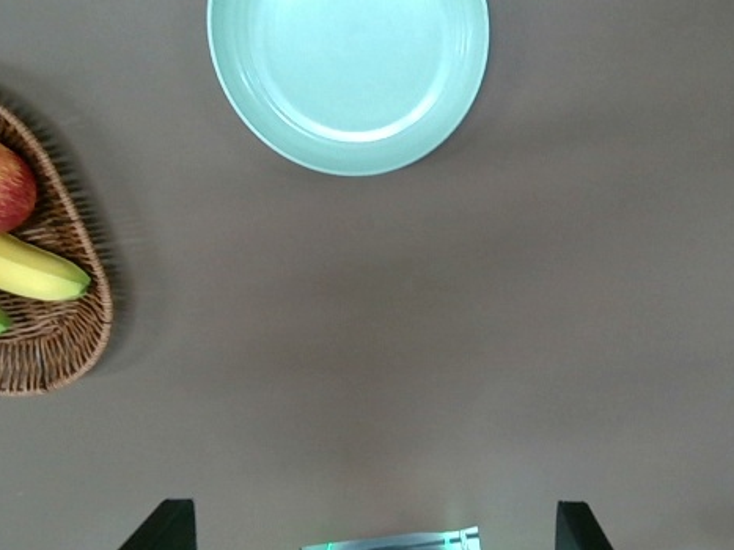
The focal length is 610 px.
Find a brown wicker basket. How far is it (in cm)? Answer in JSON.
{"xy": [54, 343], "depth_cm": 53.4}
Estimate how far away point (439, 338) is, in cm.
55.9
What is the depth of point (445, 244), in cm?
52.0
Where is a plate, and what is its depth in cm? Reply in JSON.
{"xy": [351, 13], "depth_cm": 43.9}
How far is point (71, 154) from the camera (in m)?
0.478
